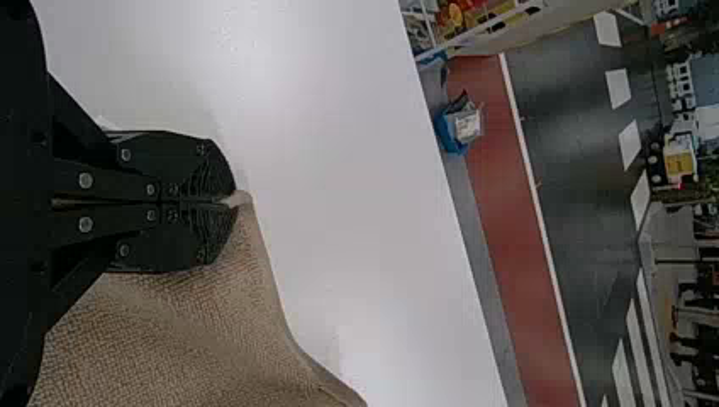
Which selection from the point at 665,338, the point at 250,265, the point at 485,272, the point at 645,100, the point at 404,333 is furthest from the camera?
the point at 645,100

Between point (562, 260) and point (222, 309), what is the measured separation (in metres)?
3.231

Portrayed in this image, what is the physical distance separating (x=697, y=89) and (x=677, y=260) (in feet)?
20.247

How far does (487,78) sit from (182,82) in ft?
8.160

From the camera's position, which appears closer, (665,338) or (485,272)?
(485,272)

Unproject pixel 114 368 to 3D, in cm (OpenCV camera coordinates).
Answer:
(-10.7, 7.3, 15.9)

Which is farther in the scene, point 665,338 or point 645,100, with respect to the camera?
point 645,100

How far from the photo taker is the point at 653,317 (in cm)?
508.2

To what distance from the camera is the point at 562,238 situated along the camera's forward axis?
9.787 feet

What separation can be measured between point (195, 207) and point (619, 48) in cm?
805.2

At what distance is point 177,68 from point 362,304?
19.0 centimetres

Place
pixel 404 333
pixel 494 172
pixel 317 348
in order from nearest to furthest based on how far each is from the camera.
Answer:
pixel 317 348
pixel 404 333
pixel 494 172

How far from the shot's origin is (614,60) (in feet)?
18.863

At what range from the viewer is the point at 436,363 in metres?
0.320

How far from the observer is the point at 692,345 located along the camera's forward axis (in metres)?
5.655

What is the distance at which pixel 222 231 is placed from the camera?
0.179 meters

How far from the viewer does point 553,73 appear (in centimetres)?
342.7

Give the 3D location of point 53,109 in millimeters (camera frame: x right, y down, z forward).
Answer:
(-88, -27, 104)

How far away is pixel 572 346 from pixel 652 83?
840.9 cm

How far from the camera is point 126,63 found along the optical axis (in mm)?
177

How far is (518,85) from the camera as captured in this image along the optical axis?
2752 millimetres

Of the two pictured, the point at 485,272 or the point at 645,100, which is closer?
the point at 485,272

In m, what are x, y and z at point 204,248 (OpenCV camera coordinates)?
(-0.070, 0.021, 0.165)
